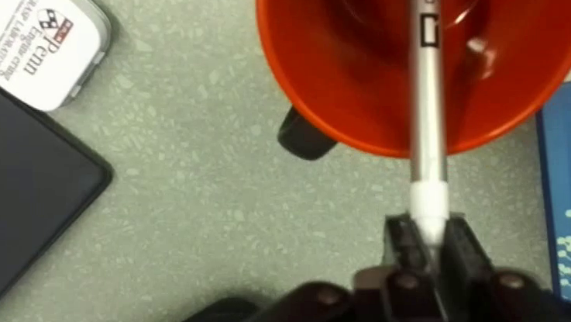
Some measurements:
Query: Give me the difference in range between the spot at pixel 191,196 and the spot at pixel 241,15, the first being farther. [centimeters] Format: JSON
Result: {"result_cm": 5.6}
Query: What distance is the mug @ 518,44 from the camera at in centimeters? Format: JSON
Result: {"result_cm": 17.9}
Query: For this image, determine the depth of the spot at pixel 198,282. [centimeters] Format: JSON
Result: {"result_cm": 33.7}
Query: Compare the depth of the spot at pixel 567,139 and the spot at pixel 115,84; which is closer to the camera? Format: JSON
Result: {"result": "spot at pixel 567,139"}
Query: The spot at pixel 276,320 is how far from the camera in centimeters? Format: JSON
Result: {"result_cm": 11.1}
